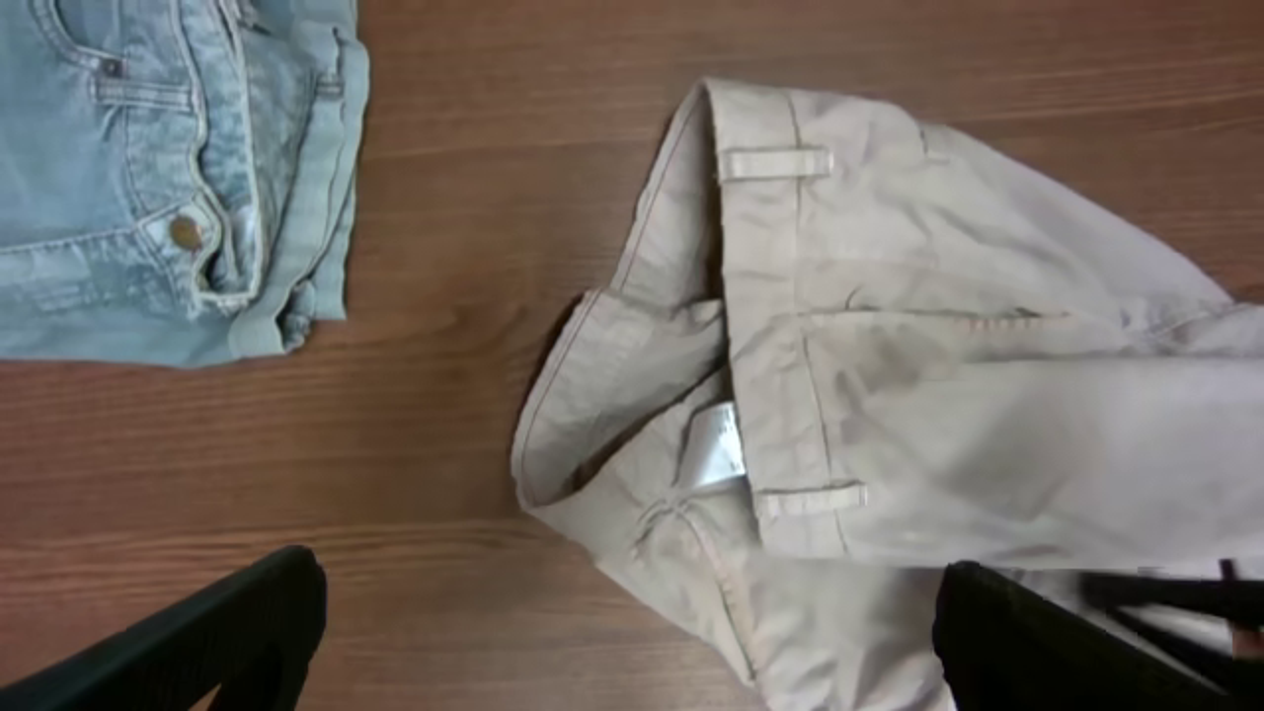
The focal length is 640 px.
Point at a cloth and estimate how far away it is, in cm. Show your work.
Position in the image: (1008, 394)
Opposite edges: (608, 284), (1141, 565)
Apparent size = √((1141 − 608)² + (565 − 284)²) = 603 px
Real size ≈ 30.6 cm
Depth = focal length × real size / apparent size = 640 × 30.6 / 603 = 32.5 cm
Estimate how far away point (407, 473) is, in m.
0.367
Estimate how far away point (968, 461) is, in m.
0.313
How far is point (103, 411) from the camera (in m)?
0.361
